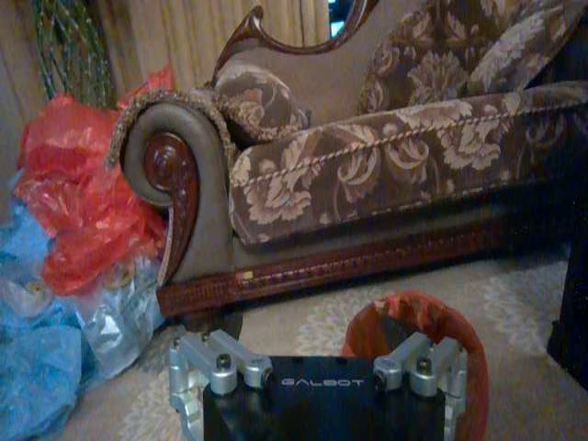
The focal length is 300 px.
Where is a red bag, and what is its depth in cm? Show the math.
Location: (84, 204)
Endpoints: (45, 109), (110, 267)
Span in the image = √((110 − 45)² + (267 − 109)²) = 171 px
Actual span ≈ 58.1 cm
Distance = focal length × actual span / span in the image = 300 × 58.1 / 171 = 101.9 cm
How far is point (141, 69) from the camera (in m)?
2.166
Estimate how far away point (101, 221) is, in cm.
101.6
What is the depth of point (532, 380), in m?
0.741
